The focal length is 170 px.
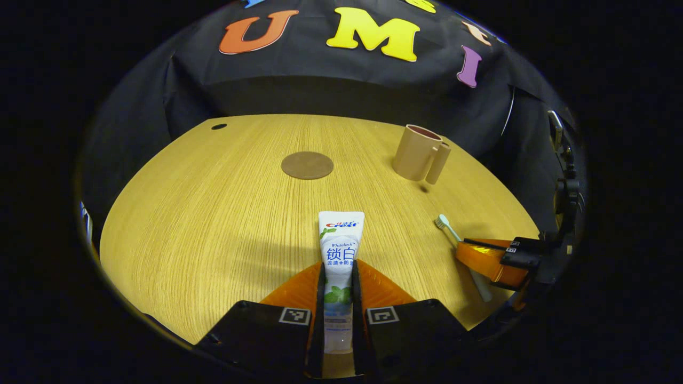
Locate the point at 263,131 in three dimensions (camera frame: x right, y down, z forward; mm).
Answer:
(-197, -191, 393)

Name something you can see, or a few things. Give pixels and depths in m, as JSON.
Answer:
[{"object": "toothpaste", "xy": [340, 250], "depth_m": 0.146}, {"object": "wooden tabletop", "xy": [213, 213], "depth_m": 0.176}]

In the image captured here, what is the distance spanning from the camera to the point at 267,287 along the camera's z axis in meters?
0.13

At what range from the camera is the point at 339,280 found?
0.12 meters

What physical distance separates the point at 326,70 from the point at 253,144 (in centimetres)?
38.1

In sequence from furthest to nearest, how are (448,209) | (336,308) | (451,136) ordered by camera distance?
1. (451,136)
2. (448,209)
3. (336,308)

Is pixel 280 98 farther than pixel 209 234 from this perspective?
Yes

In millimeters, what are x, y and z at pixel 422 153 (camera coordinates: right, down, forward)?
(139, -77, 249)

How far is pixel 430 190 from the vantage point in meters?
0.28

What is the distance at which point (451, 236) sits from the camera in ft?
0.66

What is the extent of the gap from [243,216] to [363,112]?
562 millimetres

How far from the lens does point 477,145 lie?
0.67 m

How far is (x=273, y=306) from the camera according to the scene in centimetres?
6.6

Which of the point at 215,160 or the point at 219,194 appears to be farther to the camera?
the point at 215,160

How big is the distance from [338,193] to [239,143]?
27.3 centimetres

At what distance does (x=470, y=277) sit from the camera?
0.488 feet

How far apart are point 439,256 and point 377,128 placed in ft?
1.59

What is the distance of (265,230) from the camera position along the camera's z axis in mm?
176
